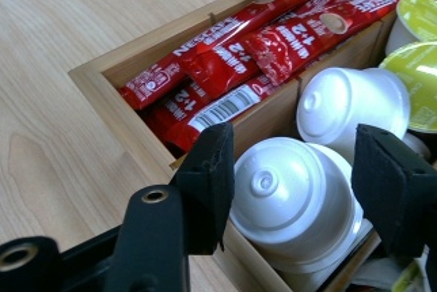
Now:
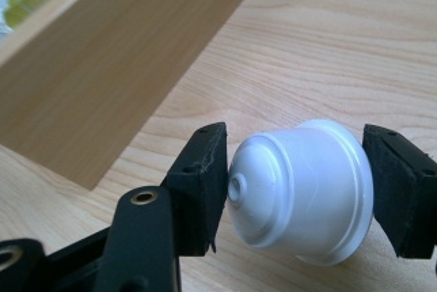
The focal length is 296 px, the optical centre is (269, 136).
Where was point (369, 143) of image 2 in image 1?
on the gripper
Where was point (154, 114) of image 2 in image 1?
out of view
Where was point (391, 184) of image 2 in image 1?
on the gripper
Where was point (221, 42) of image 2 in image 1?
out of view
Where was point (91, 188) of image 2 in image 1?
out of view
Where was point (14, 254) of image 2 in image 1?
on the gripper
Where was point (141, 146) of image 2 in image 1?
out of view
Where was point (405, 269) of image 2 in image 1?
out of view
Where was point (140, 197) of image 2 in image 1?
on the gripper
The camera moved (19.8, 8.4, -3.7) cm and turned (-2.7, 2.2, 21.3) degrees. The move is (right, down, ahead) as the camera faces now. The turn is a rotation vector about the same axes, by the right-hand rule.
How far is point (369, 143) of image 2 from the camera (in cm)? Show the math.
In image 1: it moves with the camera, so can't triangulate
Estimated depth: about 9.0 cm
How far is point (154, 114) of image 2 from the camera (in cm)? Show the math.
In image 1: out of view, so can't triangulate
Estimated depth: about 17.9 cm
